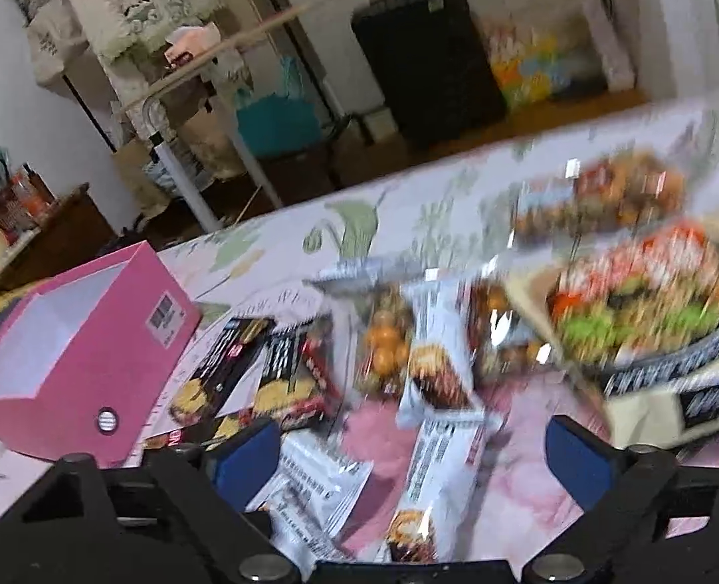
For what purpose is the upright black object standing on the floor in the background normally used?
It is normally used to carry clothes and belongings when travelling.
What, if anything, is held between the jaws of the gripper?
Nothing is held.
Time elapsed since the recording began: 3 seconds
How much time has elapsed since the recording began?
The elapsed time since the recording began is 3 seconds.
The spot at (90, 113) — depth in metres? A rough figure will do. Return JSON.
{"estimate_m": 1.8}
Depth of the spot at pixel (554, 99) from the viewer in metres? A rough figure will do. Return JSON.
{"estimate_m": 1.6}
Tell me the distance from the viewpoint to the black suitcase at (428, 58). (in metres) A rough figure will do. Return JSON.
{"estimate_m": 1.5}
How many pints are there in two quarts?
There are four pints in two quarts.
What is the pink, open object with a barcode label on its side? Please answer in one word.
Box
